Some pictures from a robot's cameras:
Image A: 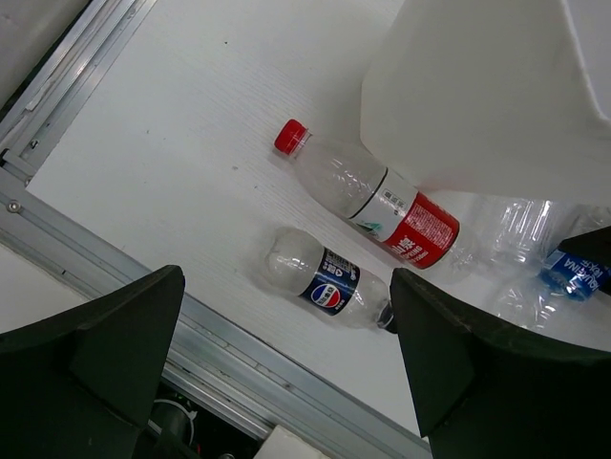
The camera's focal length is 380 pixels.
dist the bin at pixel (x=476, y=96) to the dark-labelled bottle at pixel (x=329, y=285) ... 8 in
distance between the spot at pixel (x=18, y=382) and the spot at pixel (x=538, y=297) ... 19 in
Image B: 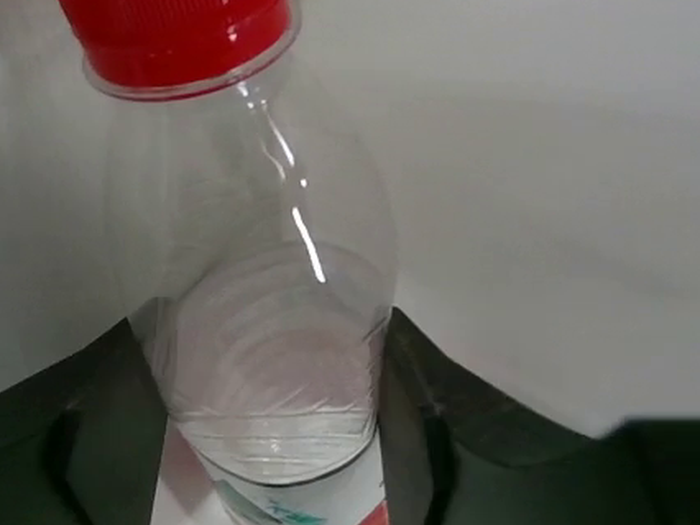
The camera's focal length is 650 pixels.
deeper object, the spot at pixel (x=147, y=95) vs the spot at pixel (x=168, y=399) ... The spot at pixel (x=168, y=399)
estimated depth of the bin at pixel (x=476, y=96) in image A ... 7 in
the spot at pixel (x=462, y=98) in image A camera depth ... 7 in
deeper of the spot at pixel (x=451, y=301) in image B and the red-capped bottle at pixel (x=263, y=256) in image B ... The spot at pixel (x=451, y=301) in image B
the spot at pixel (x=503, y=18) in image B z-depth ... 6 in
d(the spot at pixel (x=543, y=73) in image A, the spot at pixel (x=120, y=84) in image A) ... 14 in
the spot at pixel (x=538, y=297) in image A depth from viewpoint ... 17 in
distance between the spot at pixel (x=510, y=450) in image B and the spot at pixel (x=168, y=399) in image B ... 3 in
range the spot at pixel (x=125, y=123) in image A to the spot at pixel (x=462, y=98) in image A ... 13 in
